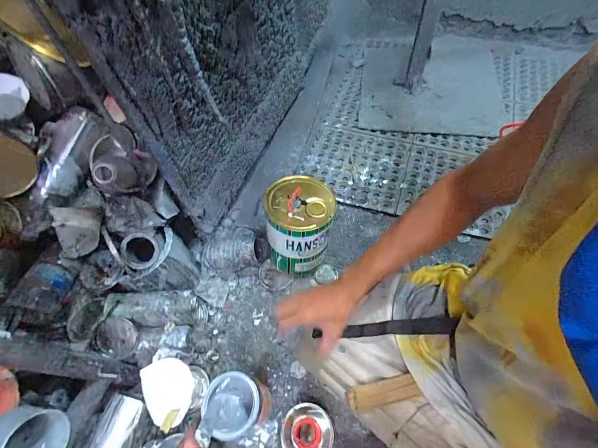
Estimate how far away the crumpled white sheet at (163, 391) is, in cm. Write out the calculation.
Endpoints: (166, 357), (166, 433)
Physical size ≈ 15.3 cm
Size in pixels = 433 - 357 = 76 px
Focal length ≈ 310 px
Distance from the camera = focal length × physical size / size in pixels = 310 × 15.3 / 76 = 62.4 cm
